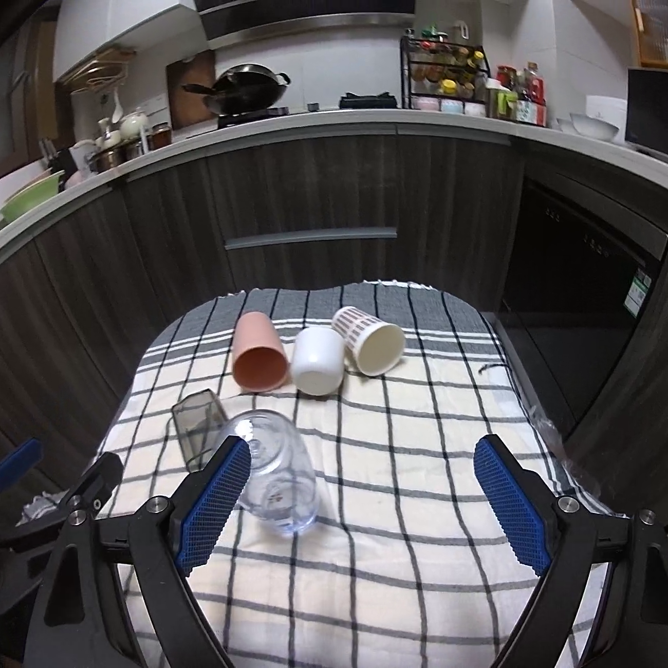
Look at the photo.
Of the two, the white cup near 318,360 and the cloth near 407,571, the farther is the white cup.
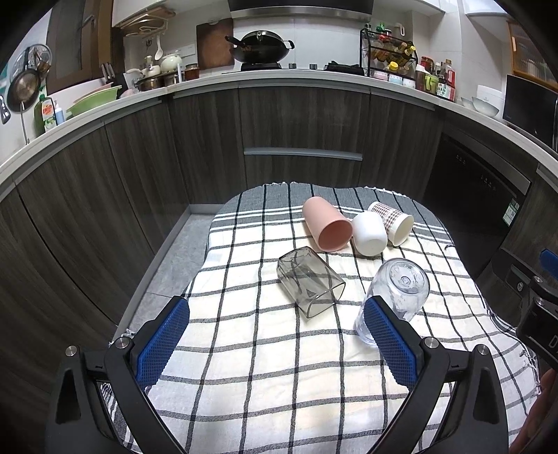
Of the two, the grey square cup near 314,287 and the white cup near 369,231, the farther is the white cup.
